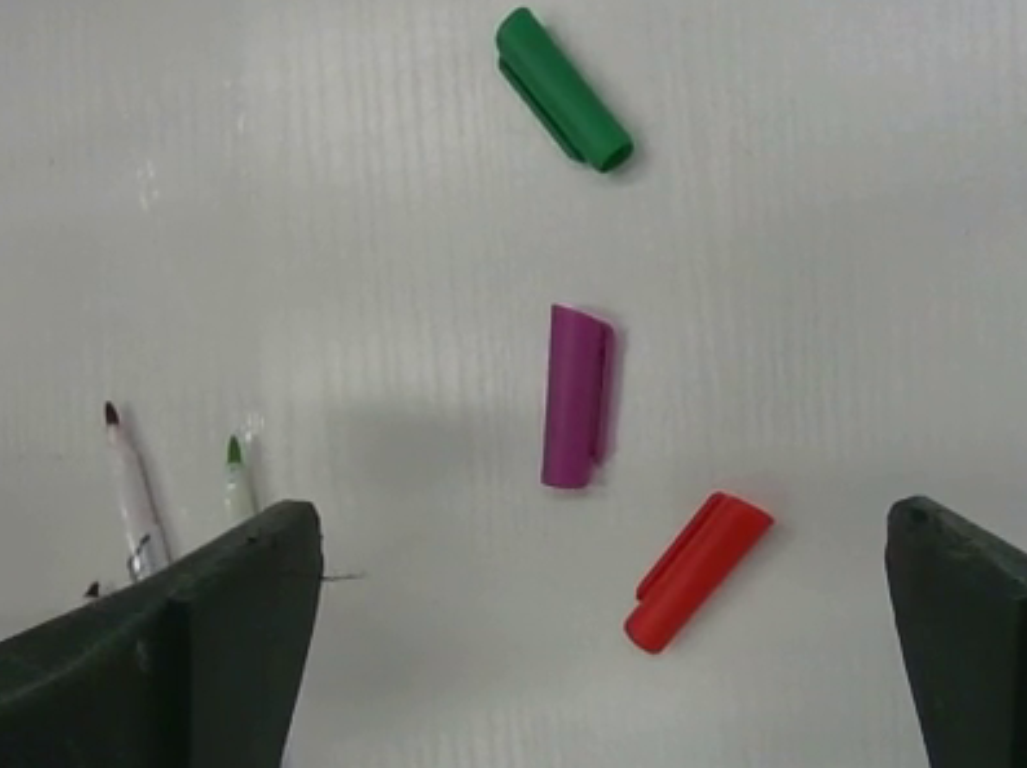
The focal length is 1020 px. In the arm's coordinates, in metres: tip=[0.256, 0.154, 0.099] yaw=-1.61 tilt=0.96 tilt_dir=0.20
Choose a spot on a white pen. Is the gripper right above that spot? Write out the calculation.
White pen: pixel (146, 544)
Spot straight below the gripper: (719, 494)
Error right in the picture ≈ -0.156 m
Error up in the picture ≈ -0.015 m
Picture right, in the arm's axes = (cos(yaw), sin(yaw)) = (cos(-1.61), sin(-1.61)) = (-0.039, -0.999)
Picture up, in the arm's axes = (-sin(yaw), cos(yaw)) = (0.999, -0.039)
Move = error right * picture right + error up * picture up = -0.156 * (-0.039, -0.999) + (-0.015) * (0.999, -0.039) = (-0.009, 0.156) m
New position = tip + move = (0.256, 0.154) + (-0.009, 0.156) = (0.247, 0.310) m
Distance to move = sqrt((-0.009)^2 + 0.156^2) = 0.156 m
Lined up (within 0.02 m)? 0.156 >= 0.02, so no
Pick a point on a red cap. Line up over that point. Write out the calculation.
Red cap: pixel (728, 523)
Spot straight below the gripper: (719, 494)
Error right in the picture ≈ 0.002 m
Error up in the picture ≈ -0.007 m
Picture right, in the arm's axes = (cos(yaw), sin(yaw)) = (cos(-1.61), sin(-1.61)) = (-0.039, -0.999)
Picture up, in the arm's axes = (-sin(yaw), cos(yaw)) = (0.999, -0.039)
Move = error right * picture right + error up * picture up = 0.002 * (-0.039, -0.999) + (-0.007) * (0.999, -0.039) = (-0.007, -0.002) m
New position = tip + move = (0.256, 0.154) + (-0.007, -0.002) = (0.249, 0.152) m
Distance to move = sqrt((-0.007)^2 + (-0.002)^2) = 0.007 m
Already lined up (within 0.02 m)? 0.007 < 0.02, so yes
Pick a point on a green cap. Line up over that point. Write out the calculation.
Green cap: pixel (536, 65)
Spot straight below the gripper: (719, 494)
Error right in the picture ≈ -0.040 m
Error up in the picture ≈ 0.098 m
Picture right, in the arm's axes = (cos(yaw), sin(yaw)) = (cos(-1.61), sin(-1.61)) = (-0.039, -0.999)
Picture up, in the arm's axes = (-sin(yaw), cos(yaw)) = (0.999, -0.039)
Move = error right * picture right + error up * picture up = -0.040 * (-0.039, -0.999) + 0.098 * (0.999, -0.039) = (0.099, 0.036) m
New position = tip + move = (0.256, 0.154) + (0.099, 0.036) = (0.355, 0.190) m
Distance to move = sqrt(0.099^2 + 0.036^2) = 0.105 m
Already lined up (within 0.02 m)? 0.105 >= 0.02, so no
